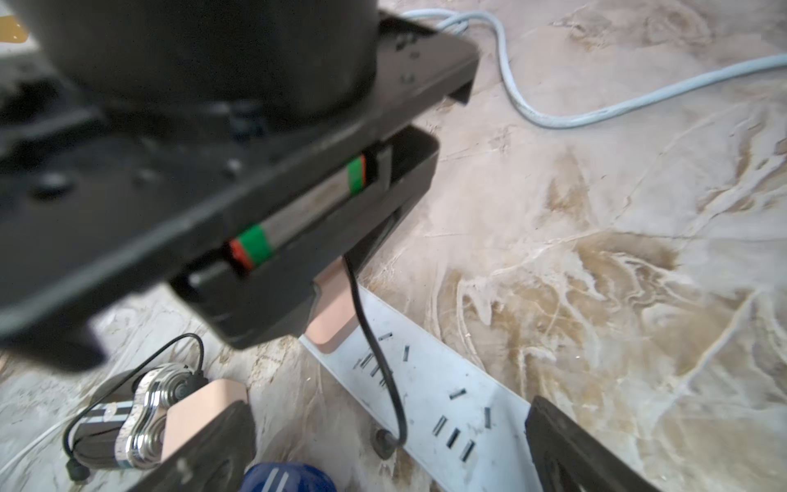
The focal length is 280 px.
How far must I translate sideways so my jaws align with the black plug at [78, 470]? No need to be exact.
17 cm to the left
wrist cam: the black plug at [78, 470] above or below the jaws' center line, how far
No need to be exact.
8 cm down
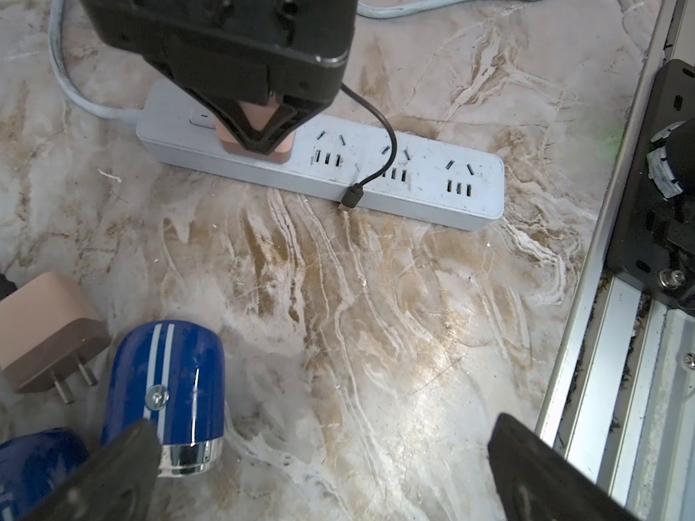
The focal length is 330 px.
How far must I translate sideways so my jaws align with the black plug at [354, 192]? No need to be exact.
2 cm to the right
wrist cam: the black plug at [354, 192] above or below the jaws' center line, how far
No need to be exact.
2 cm up
